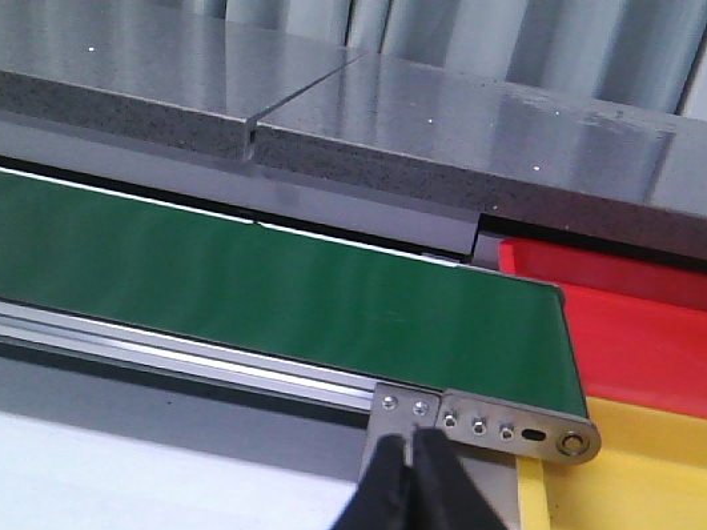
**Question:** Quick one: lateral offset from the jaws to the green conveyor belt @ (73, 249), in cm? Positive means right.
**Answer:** -19.8

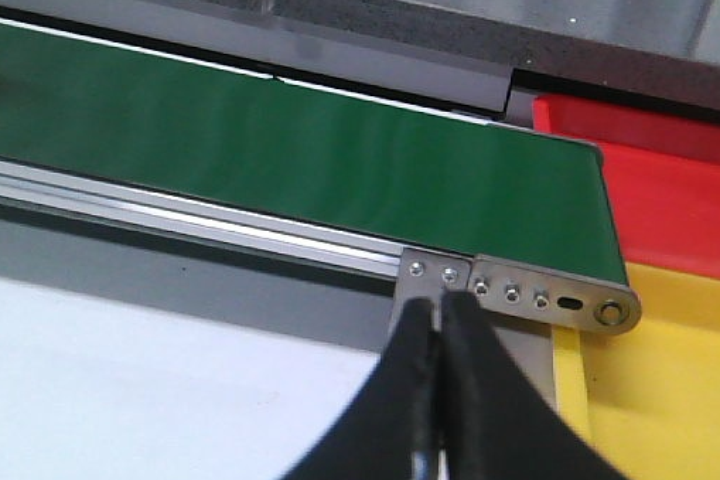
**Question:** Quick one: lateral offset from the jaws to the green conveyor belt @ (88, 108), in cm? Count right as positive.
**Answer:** -19.4

